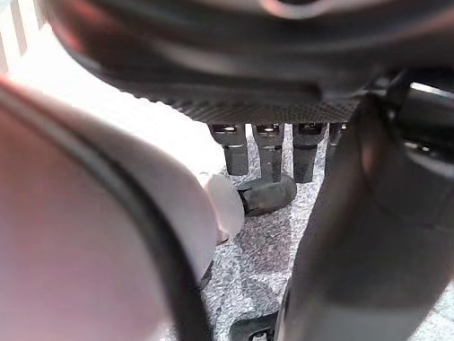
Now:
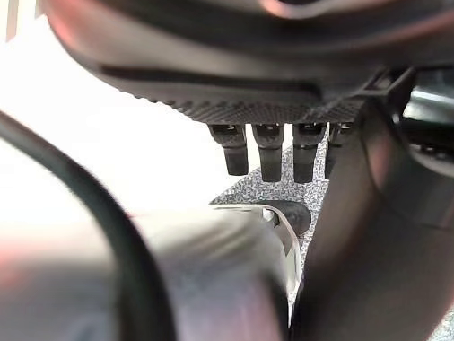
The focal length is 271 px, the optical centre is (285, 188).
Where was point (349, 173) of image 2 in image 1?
on the gripper
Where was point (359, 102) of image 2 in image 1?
on the gripper
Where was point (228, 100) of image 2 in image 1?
on the gripper
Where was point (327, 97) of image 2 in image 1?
on the gripper
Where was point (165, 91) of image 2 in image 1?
on the gripper
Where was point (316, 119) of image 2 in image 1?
on the gripper
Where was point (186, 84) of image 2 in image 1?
on the gripper
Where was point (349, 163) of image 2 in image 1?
on the gripper
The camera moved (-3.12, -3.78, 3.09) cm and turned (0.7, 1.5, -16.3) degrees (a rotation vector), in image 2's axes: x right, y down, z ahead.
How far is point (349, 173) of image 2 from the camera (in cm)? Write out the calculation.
Match in image 1: it moves with the camera, so can't triangulate
Estimated depth ≈ 7.0 cm
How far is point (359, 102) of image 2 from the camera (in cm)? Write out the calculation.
Match in image 1: it moves with the camera, so can't triangulate
Estimated depth ≈ 6.8 cm
